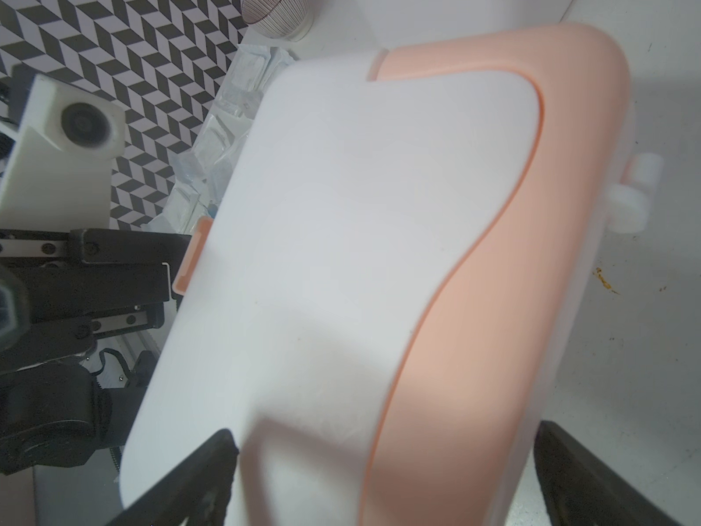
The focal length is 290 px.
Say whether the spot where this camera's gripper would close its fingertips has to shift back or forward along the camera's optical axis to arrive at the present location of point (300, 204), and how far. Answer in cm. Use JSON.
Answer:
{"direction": "forward", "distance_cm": 2.1}

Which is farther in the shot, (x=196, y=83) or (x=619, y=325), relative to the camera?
(x=196, y=83)

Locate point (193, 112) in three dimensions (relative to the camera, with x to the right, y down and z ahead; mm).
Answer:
(-282, -253, 552)

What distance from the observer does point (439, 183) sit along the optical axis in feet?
0.268

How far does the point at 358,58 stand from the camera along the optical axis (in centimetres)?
11.8

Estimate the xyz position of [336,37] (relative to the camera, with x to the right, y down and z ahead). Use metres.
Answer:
(-0.017, -0.278, 0.401)

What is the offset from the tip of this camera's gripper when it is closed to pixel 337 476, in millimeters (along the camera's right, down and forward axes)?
(-8, 0, -16)

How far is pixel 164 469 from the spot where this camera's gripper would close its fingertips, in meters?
0.085

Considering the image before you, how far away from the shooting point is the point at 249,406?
0.320ft

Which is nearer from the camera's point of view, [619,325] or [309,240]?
[309,240]

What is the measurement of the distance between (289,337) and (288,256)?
0.091ft

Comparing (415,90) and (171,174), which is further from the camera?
(171,174)

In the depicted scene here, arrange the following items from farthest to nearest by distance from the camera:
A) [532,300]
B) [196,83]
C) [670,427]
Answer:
1. [196,83]
2. [670,427]
3. [532,300]

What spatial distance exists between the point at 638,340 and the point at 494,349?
0.558 ft

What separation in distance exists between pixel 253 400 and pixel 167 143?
58.2 cm

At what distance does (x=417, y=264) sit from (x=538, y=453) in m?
0.061

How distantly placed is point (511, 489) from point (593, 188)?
0.228 ft

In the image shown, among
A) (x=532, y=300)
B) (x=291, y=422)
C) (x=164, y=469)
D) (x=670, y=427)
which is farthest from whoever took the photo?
(x=670, y=427)

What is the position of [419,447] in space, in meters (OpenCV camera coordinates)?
(0.017, 0.042, 0.070)

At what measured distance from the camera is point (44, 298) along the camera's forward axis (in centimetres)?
15.7

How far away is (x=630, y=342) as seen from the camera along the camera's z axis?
16.5 cm

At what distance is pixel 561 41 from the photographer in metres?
0.074

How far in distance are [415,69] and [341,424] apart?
0.346 feet

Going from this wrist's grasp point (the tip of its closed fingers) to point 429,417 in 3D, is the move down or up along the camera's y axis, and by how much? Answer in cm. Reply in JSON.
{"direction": "up", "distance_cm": 1.9}

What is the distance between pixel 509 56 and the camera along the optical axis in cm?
7.9

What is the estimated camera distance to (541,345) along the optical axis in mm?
63

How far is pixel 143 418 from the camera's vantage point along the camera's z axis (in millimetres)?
137
